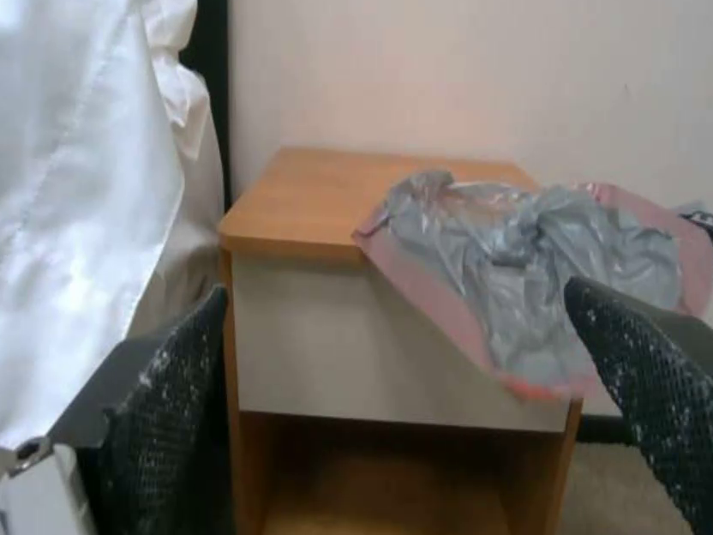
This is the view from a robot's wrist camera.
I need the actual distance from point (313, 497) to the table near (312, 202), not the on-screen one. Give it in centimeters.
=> Taking depth into account, point (313, 497) and the table near (312, 202) are 37.6cm apart.
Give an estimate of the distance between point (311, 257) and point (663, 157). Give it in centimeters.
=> From point (311, 257) to point (663, 157) it is 68.1cm.
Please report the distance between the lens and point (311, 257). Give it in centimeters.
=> Relative to the camera, point (311, 257) sits at a depth of 40.4cm.
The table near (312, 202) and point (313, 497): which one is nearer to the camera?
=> Of the table near (312, 202) and point (313, 497), the one in front from the camera's view is the table near (312, 202).
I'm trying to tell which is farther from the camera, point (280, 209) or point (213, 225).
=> Given point (280, 209) and point (213, 225), the farther one from the lens is point (213, 225).
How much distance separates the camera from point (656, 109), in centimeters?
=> The image puts point (656, 109) at a depth of 69.5cm.
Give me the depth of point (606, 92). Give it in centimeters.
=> The camera's distance to point (606, 92) comes out to 68.8cm.
